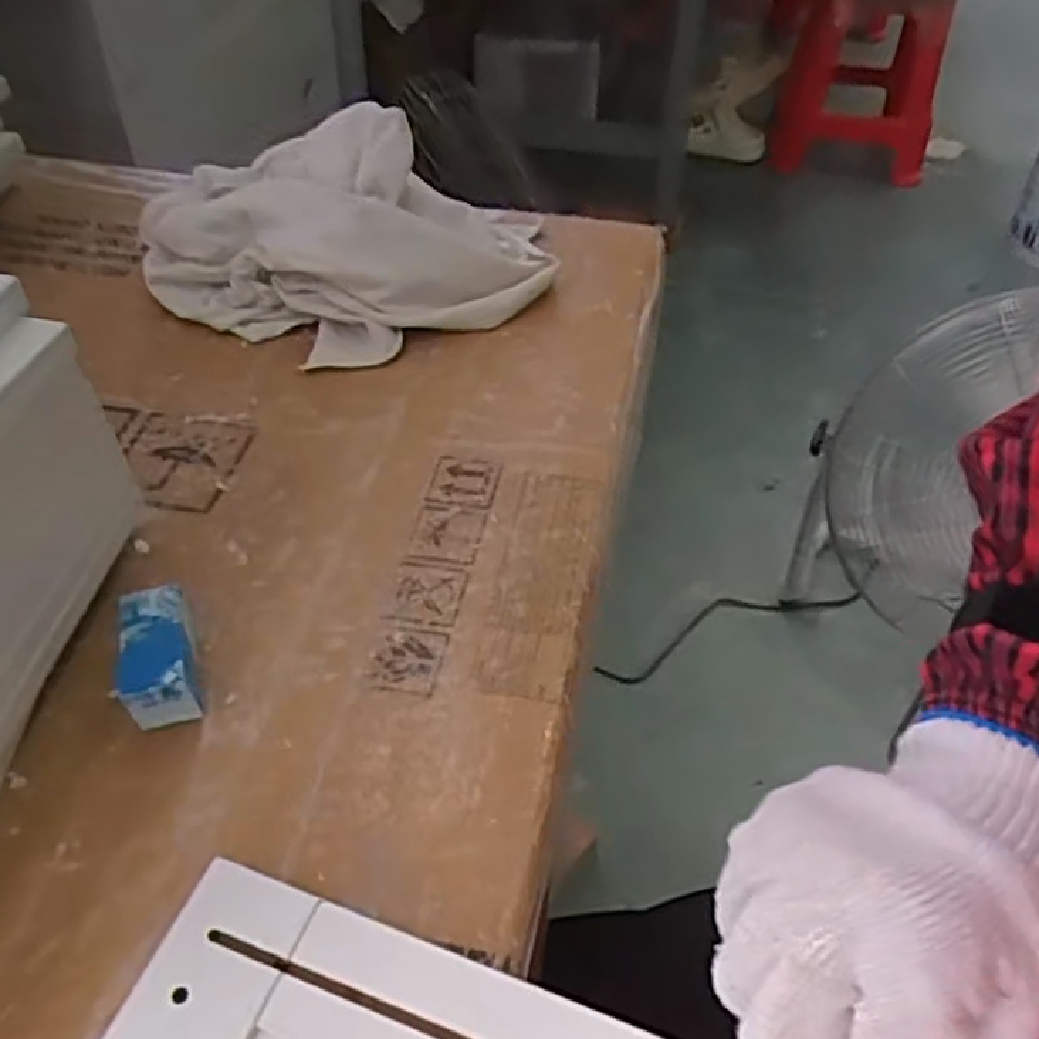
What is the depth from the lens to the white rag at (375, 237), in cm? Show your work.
Edges: (139, 224), (558, 266)
Physical size across the view ≈ 24.6 cm
Size in the image = √((558 − 139)² + (266 − 224)²) = 421 px
Focal length ≈ 960 px
Distance = focal length × physical size ÷ size in the image = 960 × 24.6 ÷ 421 = 56.1 cm
